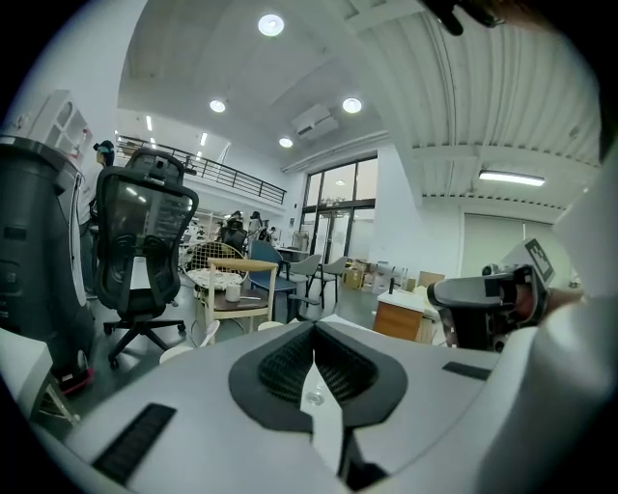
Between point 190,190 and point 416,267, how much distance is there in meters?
4.261

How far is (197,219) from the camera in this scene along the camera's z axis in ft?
14.899

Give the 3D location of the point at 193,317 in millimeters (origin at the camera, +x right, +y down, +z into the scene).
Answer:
(-1115, 657, 1093)

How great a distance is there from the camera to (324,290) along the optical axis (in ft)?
9.754

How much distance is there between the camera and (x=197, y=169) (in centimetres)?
434.1

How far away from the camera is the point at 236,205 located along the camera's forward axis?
545.3 centimetres

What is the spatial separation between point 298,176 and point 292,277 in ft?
19.645

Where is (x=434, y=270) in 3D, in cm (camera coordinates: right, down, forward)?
(299.0, 52.5, 291.3)

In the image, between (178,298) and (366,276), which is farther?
(366,276)

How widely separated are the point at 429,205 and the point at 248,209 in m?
6.316

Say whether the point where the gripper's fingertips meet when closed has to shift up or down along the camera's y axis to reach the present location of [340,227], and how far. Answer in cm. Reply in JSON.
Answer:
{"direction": "up", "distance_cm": 84.6}

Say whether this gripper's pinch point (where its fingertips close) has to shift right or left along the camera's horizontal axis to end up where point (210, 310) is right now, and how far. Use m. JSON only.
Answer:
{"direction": "left", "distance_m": 0.509}

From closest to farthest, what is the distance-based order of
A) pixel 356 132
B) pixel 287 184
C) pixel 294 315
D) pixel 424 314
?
pixel 294 315, pixel 424 314, pixel 356 132, pixel 287 184

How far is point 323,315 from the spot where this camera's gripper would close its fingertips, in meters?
1.853

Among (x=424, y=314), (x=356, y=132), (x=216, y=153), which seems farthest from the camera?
(x=216, y=153)

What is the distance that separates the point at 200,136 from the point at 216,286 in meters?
6.773

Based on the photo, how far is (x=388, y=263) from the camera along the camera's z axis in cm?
340.6

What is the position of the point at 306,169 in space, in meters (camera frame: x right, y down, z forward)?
(-0.189, -3.556, 6.014)

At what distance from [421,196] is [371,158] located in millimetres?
2740

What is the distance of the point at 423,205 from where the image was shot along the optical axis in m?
3.201

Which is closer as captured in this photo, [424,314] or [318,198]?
[424,314]

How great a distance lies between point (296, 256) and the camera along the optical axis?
2467mm

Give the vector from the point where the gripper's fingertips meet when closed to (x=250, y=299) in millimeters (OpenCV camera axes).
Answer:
(-393, 271, 759)

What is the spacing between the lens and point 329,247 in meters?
5.372

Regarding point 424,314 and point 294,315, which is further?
point 424,314

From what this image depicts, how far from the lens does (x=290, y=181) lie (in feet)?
21.990

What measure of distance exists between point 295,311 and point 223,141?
7292 millimetres
